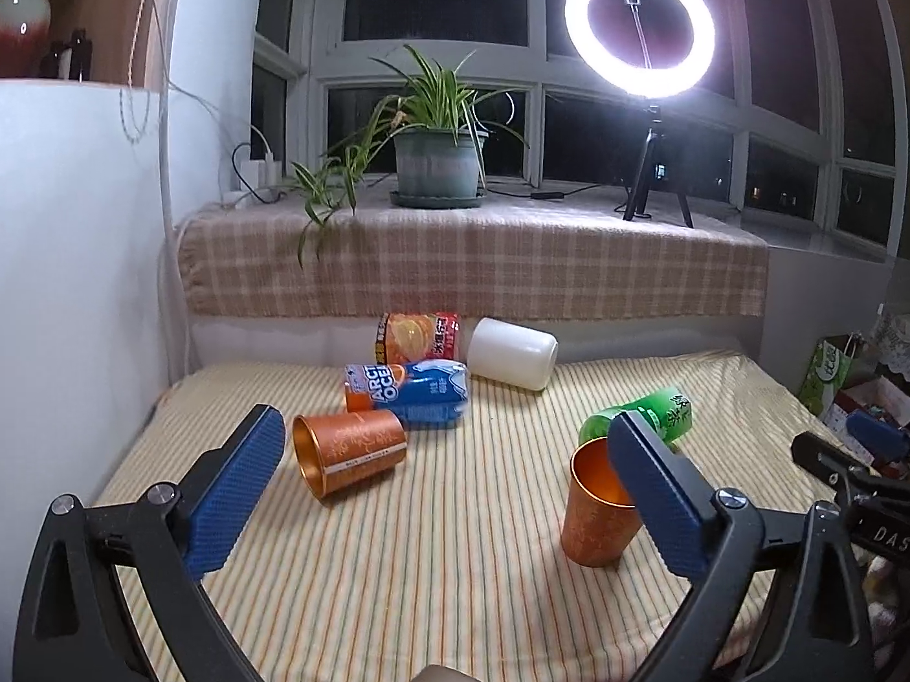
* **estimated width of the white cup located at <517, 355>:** 6.9 cm.
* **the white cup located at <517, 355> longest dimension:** 10.2 cm.
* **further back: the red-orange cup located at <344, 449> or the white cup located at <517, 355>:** The white cup.
